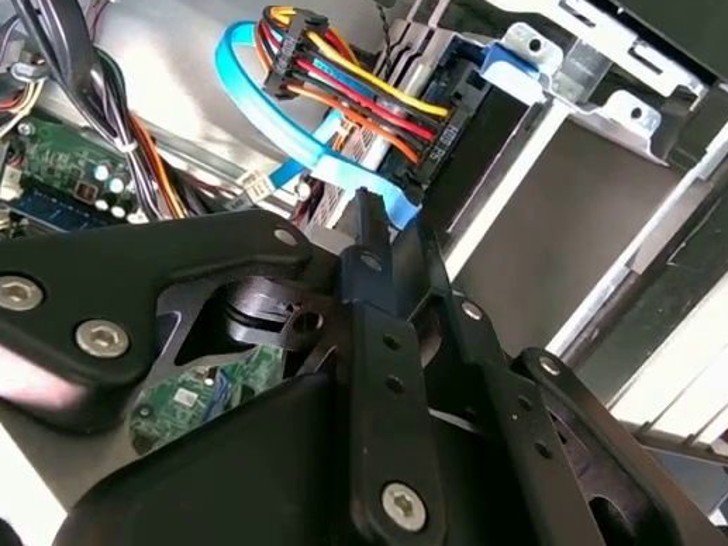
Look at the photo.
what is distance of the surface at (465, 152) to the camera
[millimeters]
roughly 166 millimeters
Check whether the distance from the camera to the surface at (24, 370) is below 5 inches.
yes
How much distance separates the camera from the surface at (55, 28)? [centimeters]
roughly 17.4 centimeters
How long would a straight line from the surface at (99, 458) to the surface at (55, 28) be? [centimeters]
roughly 16.2 centimeters
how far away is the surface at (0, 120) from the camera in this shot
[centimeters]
roughly 27.2 centimeters
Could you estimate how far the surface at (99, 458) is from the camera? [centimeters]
roughly 6.7 centimeters
